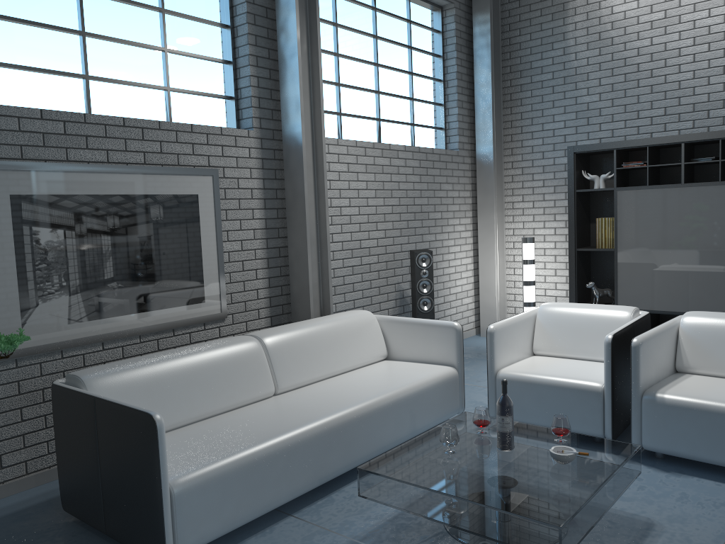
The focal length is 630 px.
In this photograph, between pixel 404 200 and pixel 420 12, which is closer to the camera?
pixel 404 200

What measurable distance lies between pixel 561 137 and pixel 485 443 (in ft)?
14.3

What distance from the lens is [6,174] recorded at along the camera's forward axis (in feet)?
10.5

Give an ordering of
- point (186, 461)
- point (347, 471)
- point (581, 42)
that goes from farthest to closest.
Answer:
point (581, 42)
point (347, 471)
point (186, 461)

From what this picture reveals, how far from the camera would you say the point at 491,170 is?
657cm

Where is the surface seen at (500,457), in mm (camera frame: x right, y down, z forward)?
(601, 804, 2725)

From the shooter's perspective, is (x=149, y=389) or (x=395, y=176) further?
(x=395, y=176)

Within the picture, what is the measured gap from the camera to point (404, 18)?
20.0 ft

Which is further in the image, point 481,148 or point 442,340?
point 481,148

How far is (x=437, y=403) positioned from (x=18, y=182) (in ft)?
8.63

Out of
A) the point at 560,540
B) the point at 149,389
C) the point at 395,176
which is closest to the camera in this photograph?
the point at 560,540

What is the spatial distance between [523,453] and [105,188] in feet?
8.74

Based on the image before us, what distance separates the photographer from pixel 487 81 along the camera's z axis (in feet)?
21.3

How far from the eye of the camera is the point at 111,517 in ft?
8.63

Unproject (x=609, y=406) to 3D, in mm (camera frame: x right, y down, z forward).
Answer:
(1367, 745, 3470)

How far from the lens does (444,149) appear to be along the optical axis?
6.38m

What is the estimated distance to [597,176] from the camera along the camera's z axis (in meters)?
5.72

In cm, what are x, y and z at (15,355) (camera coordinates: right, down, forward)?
(-179, 43, 325)

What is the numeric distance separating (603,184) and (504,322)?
241 centimetres

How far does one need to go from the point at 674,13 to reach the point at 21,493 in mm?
6208

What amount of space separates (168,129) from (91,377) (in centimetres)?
174

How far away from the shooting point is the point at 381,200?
561 centimetres

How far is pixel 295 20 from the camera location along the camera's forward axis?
4.33 metres
